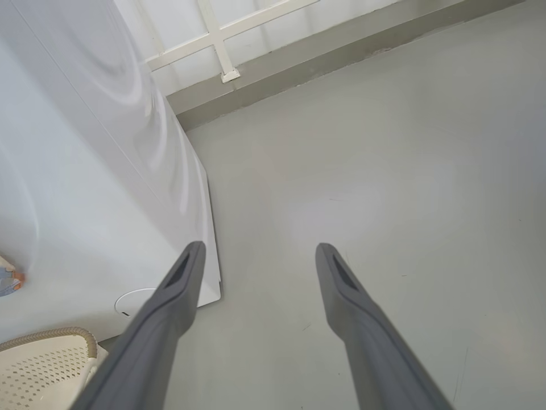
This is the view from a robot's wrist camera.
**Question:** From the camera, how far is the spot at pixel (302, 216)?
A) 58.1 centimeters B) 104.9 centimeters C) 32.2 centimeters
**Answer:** A

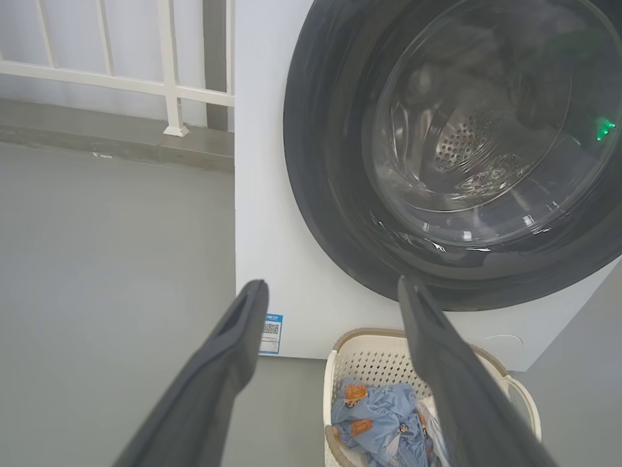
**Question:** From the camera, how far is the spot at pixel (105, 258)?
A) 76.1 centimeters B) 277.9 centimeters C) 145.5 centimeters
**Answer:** A

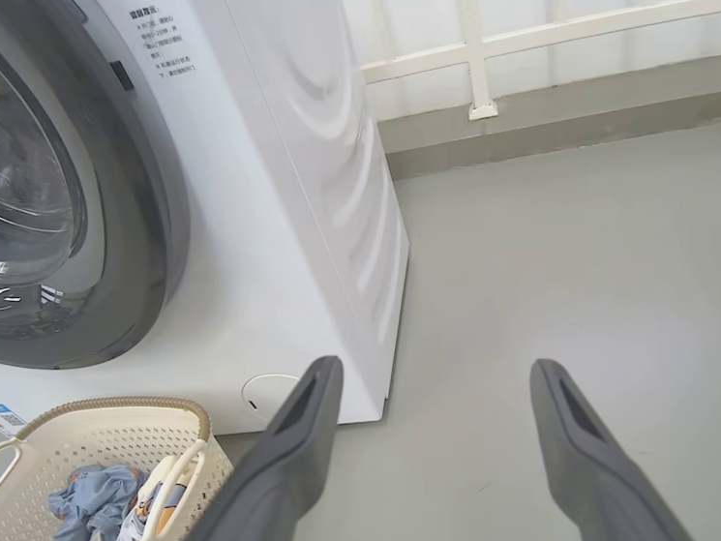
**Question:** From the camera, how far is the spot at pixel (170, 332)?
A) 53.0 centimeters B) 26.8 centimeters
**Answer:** A

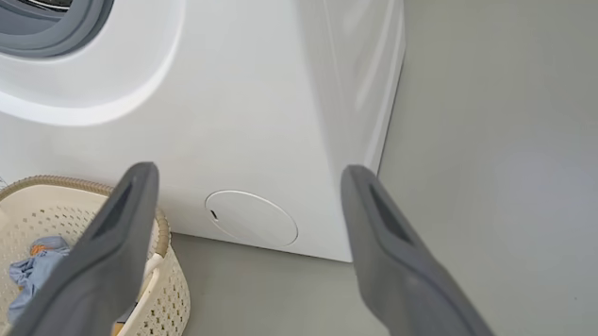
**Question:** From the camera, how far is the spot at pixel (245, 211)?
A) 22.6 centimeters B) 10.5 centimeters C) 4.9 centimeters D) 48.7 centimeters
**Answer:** D

